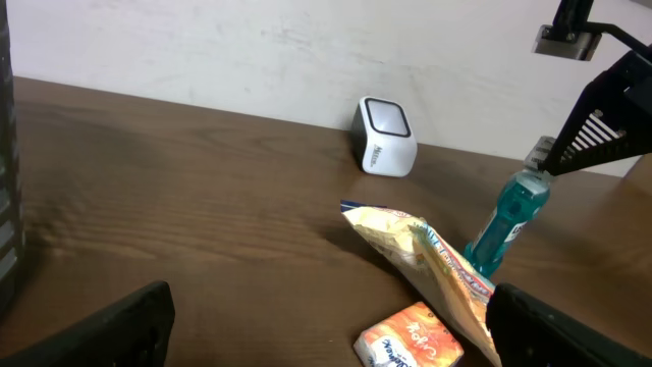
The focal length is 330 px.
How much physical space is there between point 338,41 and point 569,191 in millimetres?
581

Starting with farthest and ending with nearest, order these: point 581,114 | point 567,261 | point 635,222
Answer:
point 635,222 > point 567,261 > point 581,114

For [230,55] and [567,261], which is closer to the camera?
[567,261]

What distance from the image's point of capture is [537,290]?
39.9cm

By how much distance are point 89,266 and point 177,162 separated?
17.8 centimetres

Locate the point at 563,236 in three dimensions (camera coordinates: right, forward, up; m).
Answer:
(0.382, 0.531, -0.084)

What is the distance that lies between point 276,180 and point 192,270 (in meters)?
0.179

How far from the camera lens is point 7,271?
20.2 centimetres

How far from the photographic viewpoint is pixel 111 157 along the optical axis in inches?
15.43

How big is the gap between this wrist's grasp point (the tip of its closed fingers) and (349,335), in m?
0.210

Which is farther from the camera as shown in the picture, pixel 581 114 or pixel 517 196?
pixel 517 196

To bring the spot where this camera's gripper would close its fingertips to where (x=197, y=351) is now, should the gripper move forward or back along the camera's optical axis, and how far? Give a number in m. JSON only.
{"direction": "forward", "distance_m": 0.142}

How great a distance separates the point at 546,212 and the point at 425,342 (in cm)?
45.5

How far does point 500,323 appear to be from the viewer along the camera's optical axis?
0.087 m

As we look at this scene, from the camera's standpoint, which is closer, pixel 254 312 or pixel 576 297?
pixel 254 312

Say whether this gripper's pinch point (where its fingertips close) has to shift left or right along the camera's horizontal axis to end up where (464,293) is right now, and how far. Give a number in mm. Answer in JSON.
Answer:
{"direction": "right", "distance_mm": 111}

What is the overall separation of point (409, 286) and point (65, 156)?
40.9 centimetres

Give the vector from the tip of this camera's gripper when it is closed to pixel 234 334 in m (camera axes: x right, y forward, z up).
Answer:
(-0.071, 0.159, -0.083)

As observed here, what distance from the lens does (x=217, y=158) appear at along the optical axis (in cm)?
45.0

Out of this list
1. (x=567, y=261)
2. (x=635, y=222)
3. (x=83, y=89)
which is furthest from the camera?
(x=635, y=222)

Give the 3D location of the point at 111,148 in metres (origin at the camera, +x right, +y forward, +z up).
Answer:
(-0.269, 0.407, 0.044)

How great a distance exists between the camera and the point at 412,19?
0.556 m

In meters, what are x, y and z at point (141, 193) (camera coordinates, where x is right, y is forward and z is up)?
(-0.203, 0.356, -0.010)

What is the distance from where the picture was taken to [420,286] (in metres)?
0.317

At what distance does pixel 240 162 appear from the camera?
458 millimetres

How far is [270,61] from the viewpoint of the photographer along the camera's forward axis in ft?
1.809

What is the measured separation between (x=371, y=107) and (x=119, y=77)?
0.406 meters
